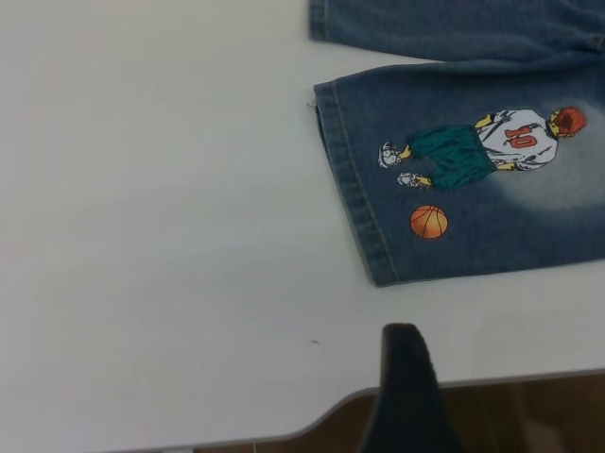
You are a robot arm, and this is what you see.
Measure the straight-line distance from the leg near 492,179 to point 364,342. No need to be exact. Tell me briefly.
I'd say 15 cm.

Depth to the leg near 492,179, please. No need to be exact. Tell me briefly.
I'd say 41 cm.

I'd like the distance from the camera to point 242,268. No need to be exact. Tell me briefly.
I'd estimate 39 cm.

Distance, point 392,143 to point 136,212? No need to be exact. Tell me briefly.
Just about 19 cm.

Depth estimate for point 364,342, please. No need to be exact. Tell me briefly.
It's 36 cm away.

